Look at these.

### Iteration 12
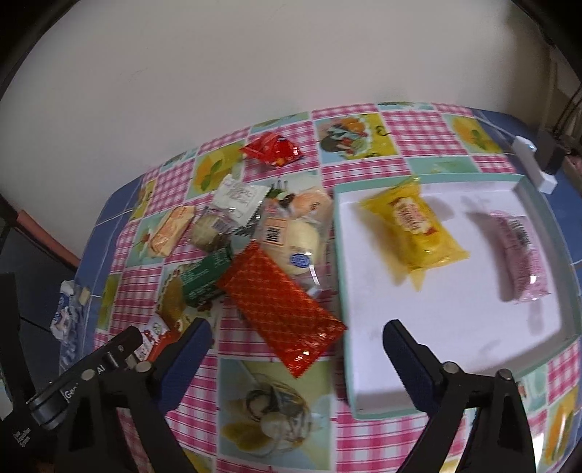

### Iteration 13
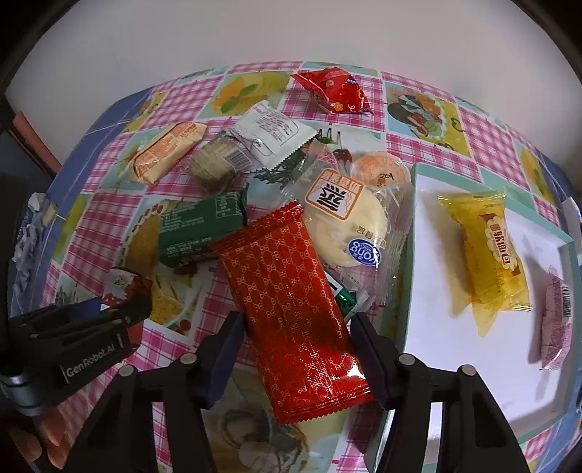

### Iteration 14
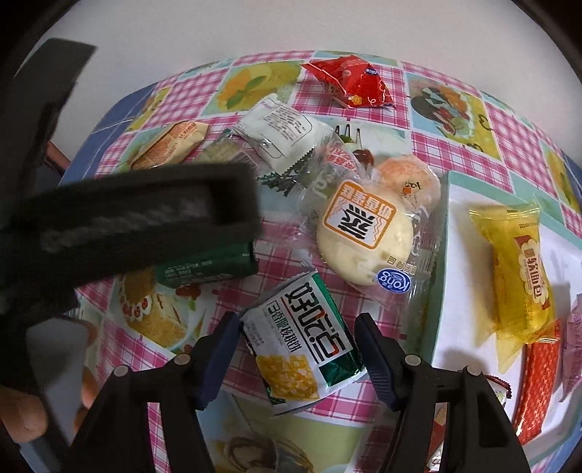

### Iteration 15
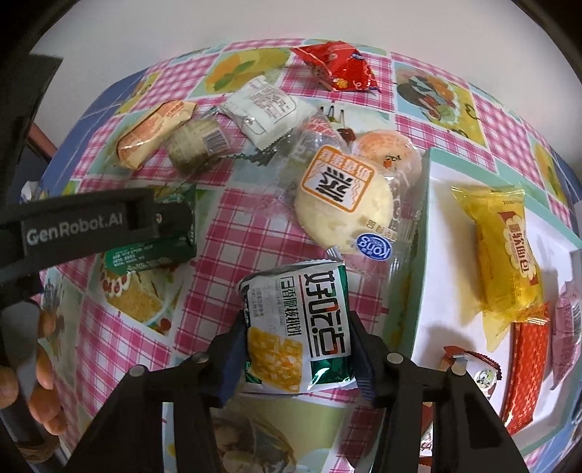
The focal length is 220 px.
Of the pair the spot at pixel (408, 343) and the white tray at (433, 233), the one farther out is the white tray at (433, 233).
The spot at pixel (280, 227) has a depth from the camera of 145 mm.
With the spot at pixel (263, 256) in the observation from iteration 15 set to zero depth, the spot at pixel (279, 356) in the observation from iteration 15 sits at -46 mm.
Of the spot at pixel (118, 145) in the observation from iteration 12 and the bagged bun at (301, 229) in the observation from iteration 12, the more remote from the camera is the spot at pixel (118, 145) in the observation from iteration 12.
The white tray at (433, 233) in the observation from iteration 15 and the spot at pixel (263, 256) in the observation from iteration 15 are 117 mm apart.
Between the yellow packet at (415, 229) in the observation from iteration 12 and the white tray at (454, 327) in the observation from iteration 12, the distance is 101 mm.
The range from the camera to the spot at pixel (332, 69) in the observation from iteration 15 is 138 mm.
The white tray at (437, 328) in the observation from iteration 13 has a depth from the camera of 133 mm.
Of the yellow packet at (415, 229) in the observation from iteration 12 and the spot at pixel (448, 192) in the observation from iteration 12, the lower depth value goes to the yellow packet at (415, 229) in the observation from iteration 12.
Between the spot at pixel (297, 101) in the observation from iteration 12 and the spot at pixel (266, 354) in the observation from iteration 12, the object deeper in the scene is the spot at pixel (297, 101) in the observation from iteration 12.
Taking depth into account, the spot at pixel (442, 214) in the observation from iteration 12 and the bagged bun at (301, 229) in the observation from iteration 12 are 166 mm apart.
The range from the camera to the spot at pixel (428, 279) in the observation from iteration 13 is 146 mm.
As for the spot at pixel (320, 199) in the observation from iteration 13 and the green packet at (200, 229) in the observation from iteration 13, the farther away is the green packet at (200, 229) in the observation from iteration 13.
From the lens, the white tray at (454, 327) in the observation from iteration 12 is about 161 mm away.
